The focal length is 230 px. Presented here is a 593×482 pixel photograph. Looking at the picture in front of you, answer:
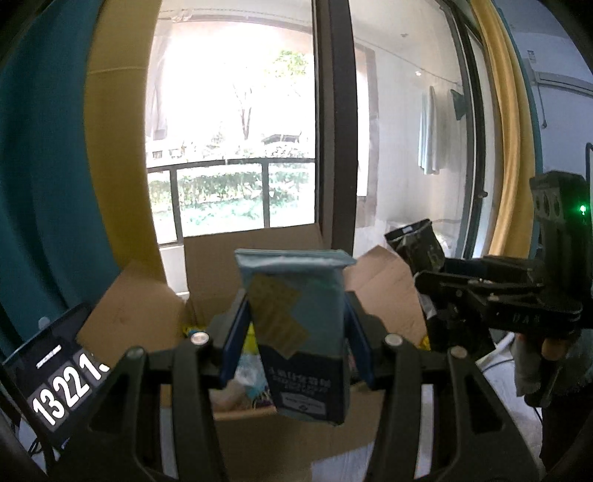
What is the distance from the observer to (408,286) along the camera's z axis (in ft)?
1.05

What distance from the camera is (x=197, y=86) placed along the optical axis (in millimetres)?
812

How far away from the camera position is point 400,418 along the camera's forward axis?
42 millimetres

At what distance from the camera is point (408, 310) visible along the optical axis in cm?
28.5

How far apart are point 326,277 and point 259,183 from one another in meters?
1.72

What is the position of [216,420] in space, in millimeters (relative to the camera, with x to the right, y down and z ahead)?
(-72, 169, 155)

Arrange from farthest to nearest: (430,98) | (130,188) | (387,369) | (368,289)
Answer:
(430,98), (368,289), (130,188), (387,369)

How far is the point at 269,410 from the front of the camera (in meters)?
0.17

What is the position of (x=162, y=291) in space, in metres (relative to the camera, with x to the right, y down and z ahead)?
(-0.211, 0.082, 0.317)

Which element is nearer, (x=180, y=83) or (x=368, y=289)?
(x=368, y=289)

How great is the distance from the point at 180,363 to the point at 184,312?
1.057 feet

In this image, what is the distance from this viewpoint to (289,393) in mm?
107

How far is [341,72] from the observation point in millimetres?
375

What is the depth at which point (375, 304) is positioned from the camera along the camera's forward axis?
331 mm

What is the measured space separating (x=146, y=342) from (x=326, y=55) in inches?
23.51

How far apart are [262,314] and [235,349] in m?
0.03

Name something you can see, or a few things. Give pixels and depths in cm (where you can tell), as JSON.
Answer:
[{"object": "clock tablet", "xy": [48, 386]}, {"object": "white table", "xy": [525, 419]}, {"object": "open cardboard box", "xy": [282, 434], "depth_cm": 16.8}]

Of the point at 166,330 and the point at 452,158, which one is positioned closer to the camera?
the point at 166,330
